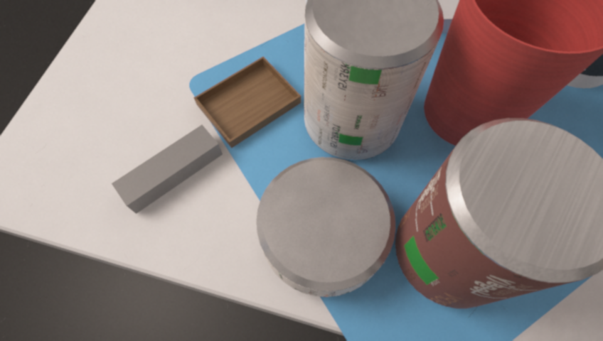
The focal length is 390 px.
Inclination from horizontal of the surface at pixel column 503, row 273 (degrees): 90
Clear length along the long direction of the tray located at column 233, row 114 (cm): 6.4
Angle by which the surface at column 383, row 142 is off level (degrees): 90
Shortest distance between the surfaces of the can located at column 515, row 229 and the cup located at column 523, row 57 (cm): 3.7
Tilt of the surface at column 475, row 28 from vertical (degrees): 2
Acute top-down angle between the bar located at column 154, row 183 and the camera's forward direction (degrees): 51
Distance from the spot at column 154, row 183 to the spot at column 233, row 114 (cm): 8.2
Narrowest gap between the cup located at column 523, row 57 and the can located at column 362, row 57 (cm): 1.4
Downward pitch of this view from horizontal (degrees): 65
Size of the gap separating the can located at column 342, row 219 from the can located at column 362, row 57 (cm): 1.4
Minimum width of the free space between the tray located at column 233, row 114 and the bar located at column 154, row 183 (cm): 0.8
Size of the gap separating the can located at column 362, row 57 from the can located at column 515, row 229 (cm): 4.5
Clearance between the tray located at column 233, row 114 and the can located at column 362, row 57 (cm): 0.6
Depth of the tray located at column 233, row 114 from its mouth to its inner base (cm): 0.8
